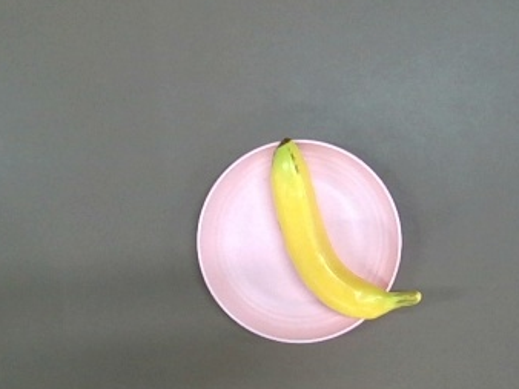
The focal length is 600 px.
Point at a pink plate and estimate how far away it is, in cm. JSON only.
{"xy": [246, 266], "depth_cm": 59.0}
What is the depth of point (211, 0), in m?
0.580
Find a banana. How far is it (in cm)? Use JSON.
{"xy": [338, 286], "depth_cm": 55.7}
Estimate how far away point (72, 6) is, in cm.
58.2
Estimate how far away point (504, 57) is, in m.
0.581
